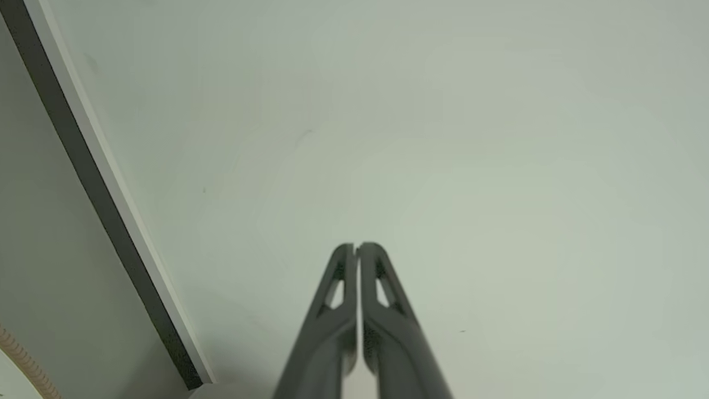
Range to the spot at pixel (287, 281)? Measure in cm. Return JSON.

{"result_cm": 70.6}

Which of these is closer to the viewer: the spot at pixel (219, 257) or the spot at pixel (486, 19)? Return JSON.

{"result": "spot at pixel (486, 19)"}

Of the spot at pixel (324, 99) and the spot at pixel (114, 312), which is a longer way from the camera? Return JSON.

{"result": "spot at pixel (114, 312)"}

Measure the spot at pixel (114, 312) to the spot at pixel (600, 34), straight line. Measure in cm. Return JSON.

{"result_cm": 83.7}

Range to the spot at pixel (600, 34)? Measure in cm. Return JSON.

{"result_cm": 49.3}

